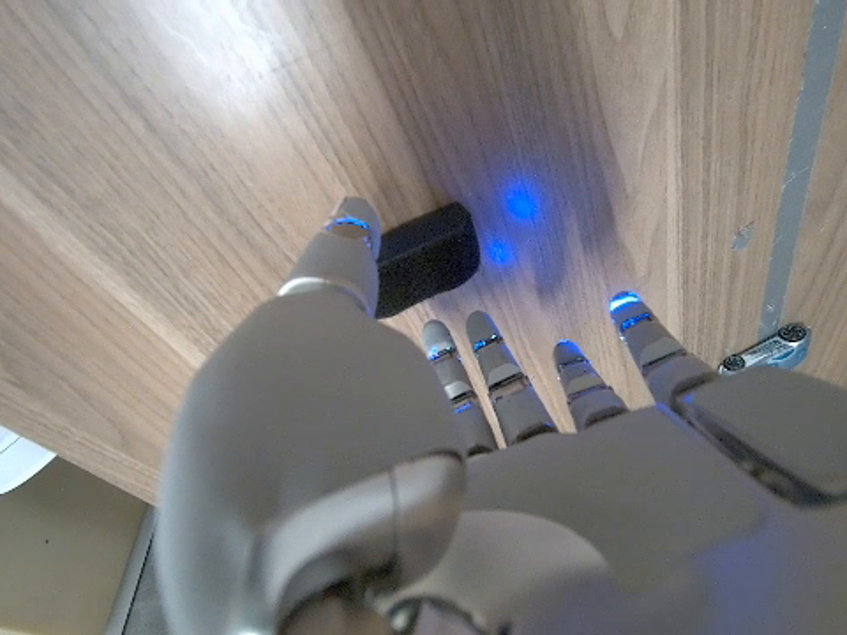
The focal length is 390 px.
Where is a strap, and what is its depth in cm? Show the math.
Location: (422, 256)
Edge pixels: (404, 222), (436, 295)
Apparent size = √((436 − 404)² + (295 − 222)²) = 80 px
Physical size ≈ 3.6 cm
Depth = focal length × physical size / apparent size = 390 × 3.6 / 80 = 17.6 cm
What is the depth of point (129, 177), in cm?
16.1
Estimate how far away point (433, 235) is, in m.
0.182
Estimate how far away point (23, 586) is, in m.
0.831
